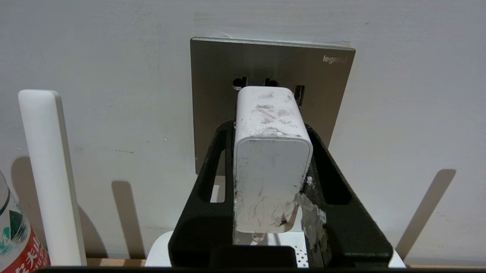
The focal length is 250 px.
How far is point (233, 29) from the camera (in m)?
0.13
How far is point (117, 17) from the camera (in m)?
0.12
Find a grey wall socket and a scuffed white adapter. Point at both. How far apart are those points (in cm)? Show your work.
Grey wall socket: pixel (216, 75), depth ≈ 13.2 cm
Scuffed white adapter: pixel (271, 151), depth ≈ 9.6 cm
Gap across the image ≈ 4.7 cm
Depth gap = 13.2 - 9.6 = 3.6 cm
Distance = √(gap across the image² + depth gap²) = √(4.7² + 3.6²) = 5.9 cm
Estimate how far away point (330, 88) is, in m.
0.14
